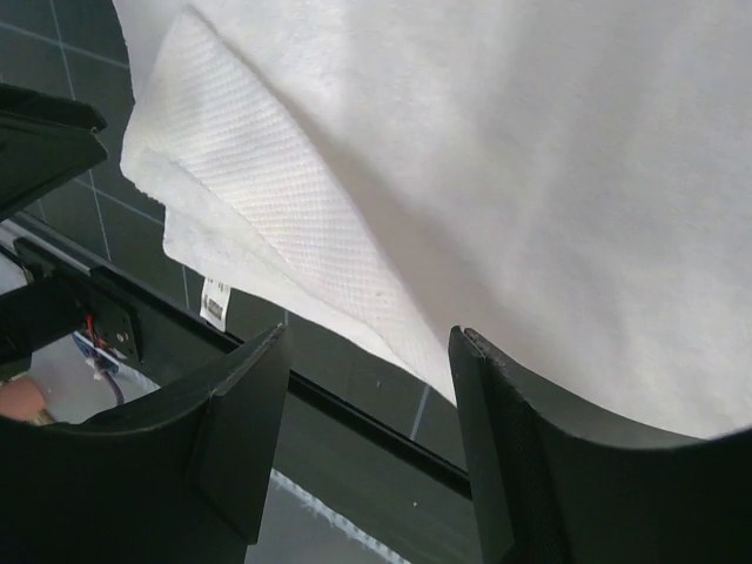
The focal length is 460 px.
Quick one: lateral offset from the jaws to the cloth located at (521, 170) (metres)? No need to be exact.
Estimate: 0.06 metres right.
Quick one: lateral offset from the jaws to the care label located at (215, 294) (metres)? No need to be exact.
Estimate: 0.12 metres left.
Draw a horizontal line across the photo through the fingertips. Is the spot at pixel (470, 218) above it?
Yes.
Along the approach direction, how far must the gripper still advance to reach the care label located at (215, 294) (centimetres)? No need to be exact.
About 13 centimetres.
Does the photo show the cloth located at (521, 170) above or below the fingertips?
In the photo, the cloth located at (521, 170) is above the fingertips.
